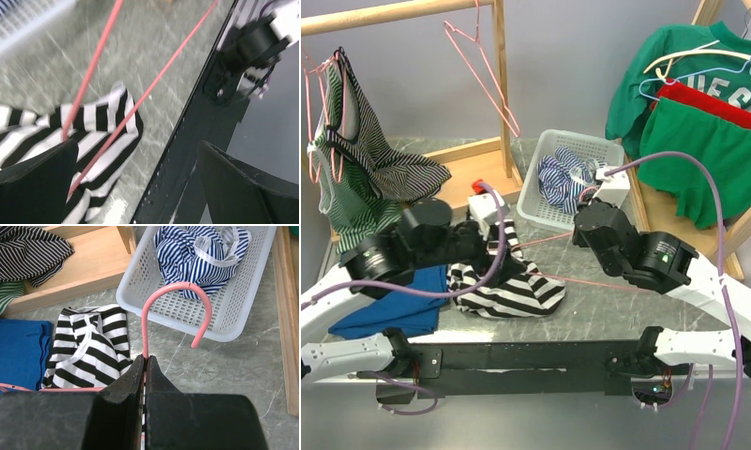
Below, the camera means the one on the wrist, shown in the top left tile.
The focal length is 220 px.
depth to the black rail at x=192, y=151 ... 0.445 m
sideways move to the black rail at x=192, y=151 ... right: 0.097 m
